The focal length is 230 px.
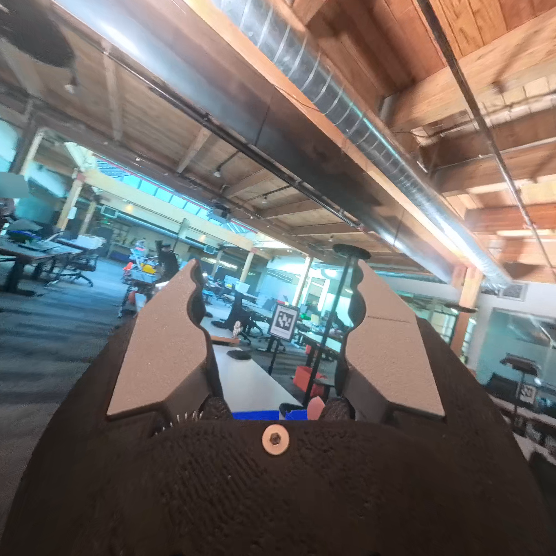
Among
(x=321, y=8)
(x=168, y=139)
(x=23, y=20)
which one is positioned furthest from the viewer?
(x=168, y=139)

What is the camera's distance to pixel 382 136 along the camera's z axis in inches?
74.55

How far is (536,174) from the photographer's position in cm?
225.3

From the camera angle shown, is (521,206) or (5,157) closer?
(521,206)

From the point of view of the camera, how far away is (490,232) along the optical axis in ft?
11.288

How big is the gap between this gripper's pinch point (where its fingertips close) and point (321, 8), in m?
2.673

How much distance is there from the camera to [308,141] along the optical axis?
2.218 meters

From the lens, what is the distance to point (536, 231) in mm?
2818

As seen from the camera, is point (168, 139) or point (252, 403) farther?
point (168, 139)

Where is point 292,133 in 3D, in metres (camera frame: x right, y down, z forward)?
(0.130, -1.314, 2.119)

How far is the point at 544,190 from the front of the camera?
285.6 centimetres

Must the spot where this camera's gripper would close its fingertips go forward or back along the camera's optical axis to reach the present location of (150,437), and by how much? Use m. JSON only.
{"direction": "back", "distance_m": 0.099}

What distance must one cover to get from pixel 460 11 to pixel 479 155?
1575mm

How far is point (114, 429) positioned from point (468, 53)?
289.5cm

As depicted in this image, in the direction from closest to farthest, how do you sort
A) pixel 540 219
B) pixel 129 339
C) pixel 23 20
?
pixel 129 339 → pixel 23 20 → pixel 540 219

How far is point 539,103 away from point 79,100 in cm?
654.5

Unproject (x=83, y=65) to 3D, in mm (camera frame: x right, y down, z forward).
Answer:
(-2819, -3079, 3382)

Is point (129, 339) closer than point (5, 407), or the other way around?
point (129, 339)

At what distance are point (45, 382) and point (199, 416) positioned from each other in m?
2.713

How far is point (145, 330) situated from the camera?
83 millimetres

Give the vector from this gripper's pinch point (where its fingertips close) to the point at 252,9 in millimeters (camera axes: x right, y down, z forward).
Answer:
(-135, -1441, 1112)

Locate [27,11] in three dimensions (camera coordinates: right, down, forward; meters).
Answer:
(-0.860, -0.913, 0.800)

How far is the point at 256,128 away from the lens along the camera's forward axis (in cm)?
193.7

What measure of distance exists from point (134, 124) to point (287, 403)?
567.4 centimetres

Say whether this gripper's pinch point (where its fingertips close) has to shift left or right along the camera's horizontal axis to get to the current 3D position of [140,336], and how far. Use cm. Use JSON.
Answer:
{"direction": "left", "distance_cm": 4.7}

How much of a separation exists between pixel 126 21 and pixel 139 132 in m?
4.086

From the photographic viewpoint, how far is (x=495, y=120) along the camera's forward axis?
7.276 feet
